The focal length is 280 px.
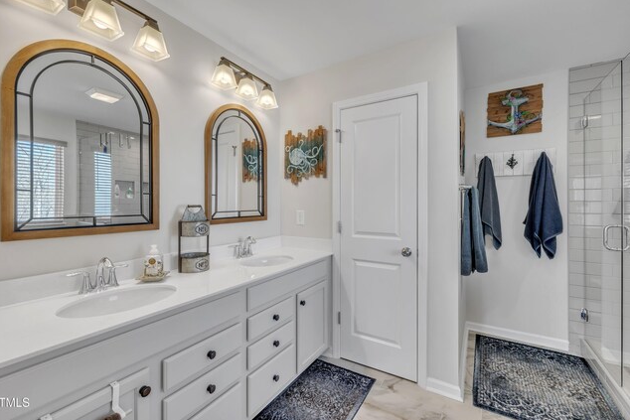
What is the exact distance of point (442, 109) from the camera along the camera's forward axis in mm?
1852

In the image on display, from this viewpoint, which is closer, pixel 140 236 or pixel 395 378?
pixel 140 236

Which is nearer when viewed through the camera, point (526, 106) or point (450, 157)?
point (450, 157)

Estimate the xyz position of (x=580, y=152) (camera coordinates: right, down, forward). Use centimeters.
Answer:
(220, -48, 232)

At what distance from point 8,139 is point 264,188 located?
1512 millimetres

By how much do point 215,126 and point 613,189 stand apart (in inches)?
112

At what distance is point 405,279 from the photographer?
6.48ft

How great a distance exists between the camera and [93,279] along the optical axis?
1.36 metres

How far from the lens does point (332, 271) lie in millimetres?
2285

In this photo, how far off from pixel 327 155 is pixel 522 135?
1809mm

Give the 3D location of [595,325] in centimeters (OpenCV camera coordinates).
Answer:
(219, 90, 219)

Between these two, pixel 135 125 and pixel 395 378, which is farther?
pixel 395 378

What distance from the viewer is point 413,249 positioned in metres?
1.95

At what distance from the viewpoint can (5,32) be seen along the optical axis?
114 cm

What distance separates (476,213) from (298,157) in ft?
4.83

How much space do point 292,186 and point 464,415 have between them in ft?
6.56

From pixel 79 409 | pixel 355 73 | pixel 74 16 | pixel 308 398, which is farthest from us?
pixel 355 73

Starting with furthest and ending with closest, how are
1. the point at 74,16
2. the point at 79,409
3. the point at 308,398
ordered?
the point at 308,398, the point at 74,16, the point at 79,409

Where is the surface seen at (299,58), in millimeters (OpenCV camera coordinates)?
(-121, -1204, 2219)

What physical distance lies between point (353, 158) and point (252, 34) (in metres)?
1.11

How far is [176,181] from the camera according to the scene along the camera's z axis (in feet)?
5.75

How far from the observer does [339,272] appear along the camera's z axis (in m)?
2.25

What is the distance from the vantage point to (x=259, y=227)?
2373mm
